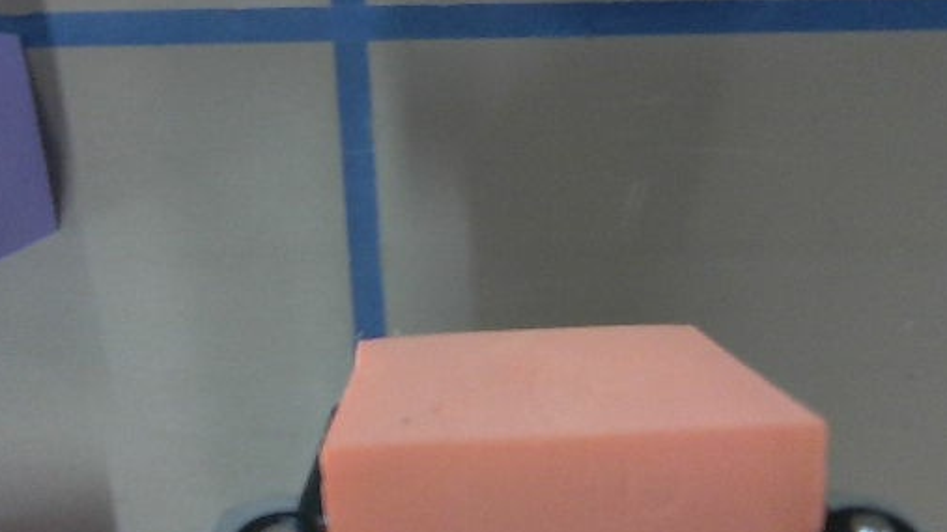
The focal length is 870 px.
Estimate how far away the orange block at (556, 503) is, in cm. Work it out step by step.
True size ≈ 6.1 cm
Endpoints: (325, 503), (824, 503)
Apparent size = 824 − 325 = 499 px
Depth = focal length × true size / apparent size = 870 × 6.1 / 499 = 10.6 cm
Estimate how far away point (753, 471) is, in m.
0.106
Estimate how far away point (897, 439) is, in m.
0.281
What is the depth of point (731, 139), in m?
0.260
